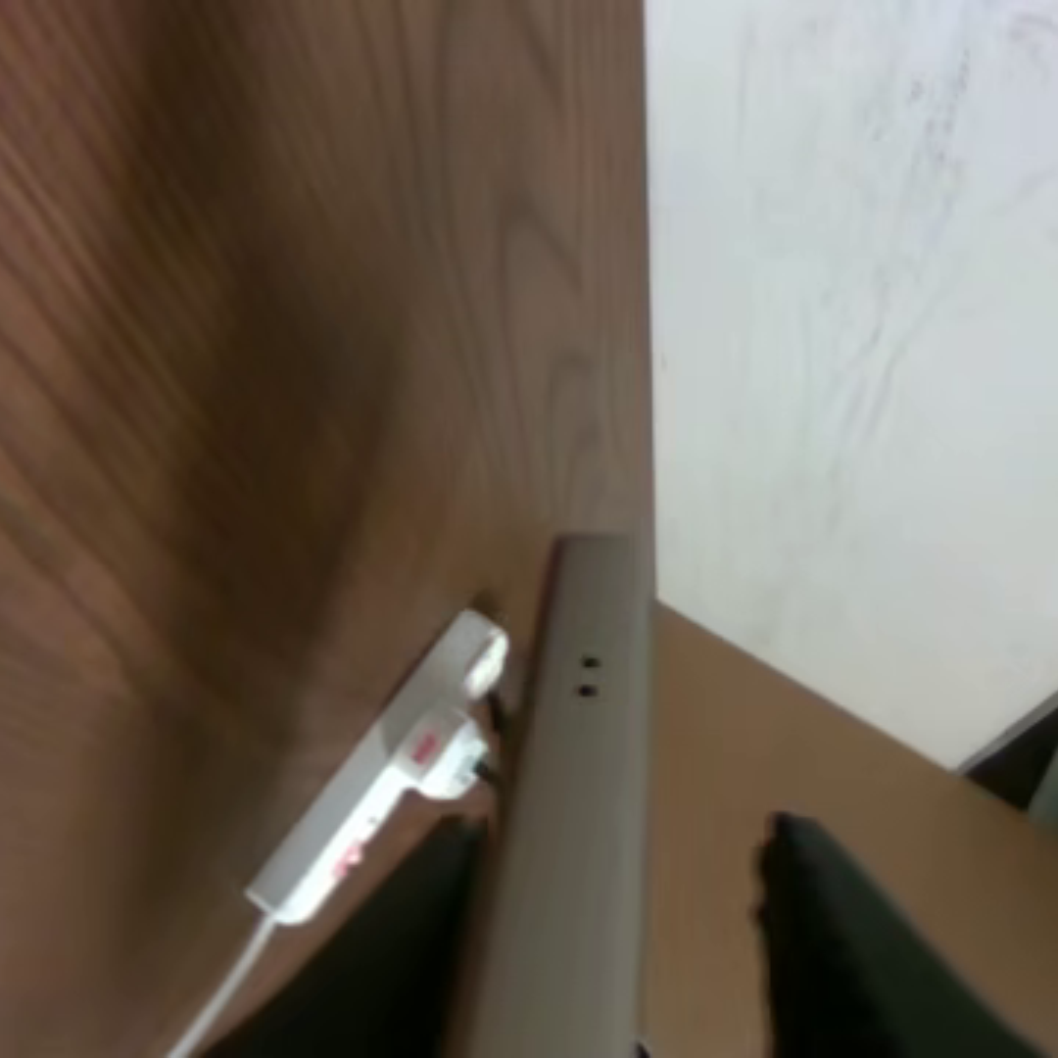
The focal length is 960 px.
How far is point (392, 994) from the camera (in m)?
0.06
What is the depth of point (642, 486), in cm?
81.1
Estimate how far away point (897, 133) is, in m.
0.40
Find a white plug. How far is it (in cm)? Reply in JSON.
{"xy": [424, 745], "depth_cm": 54.7}
